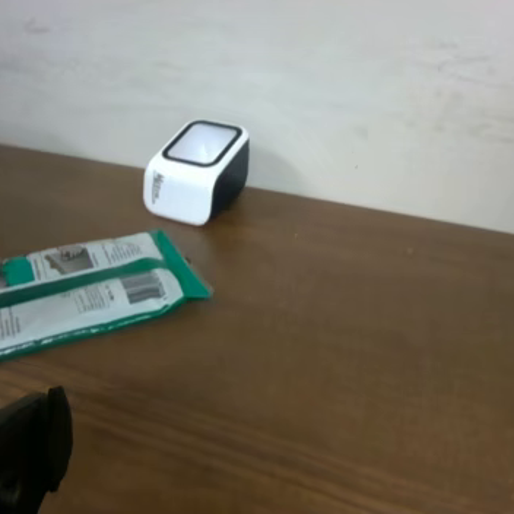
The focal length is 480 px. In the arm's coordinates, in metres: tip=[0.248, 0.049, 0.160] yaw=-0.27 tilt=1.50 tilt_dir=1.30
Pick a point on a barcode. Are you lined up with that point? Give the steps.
Barcode: at (139, 286)
Spot straight below the gripper: below the image
Error right in the image ≈ -0.121 m
Error up in the image ≈ 0.266 m
Image right, in the arm's axes = (cos(yaw), sin(yaw)) = (cos(-0.27), sin(-0.27)) = (0.964, -0.267)
Image up, in the arm's axes = (-sin(yaw), cos(yaw)) = (0.267, 0.964)
Move = error right × image right + error up × image up = -0.121 × (0.964, -0.267) + 0.266 × (0.267, 0.964) = (-0.046, 0.289) m
New position = tip + move = (0.248, 0.049) + (-0.046, 0.289) = (0.202, 0.338) m
Distance to move = √((-0.046)² + 0.289²) = 0.293 m
Lined up (within 0.02 m)? 0.293 ≥ 0.02, so no
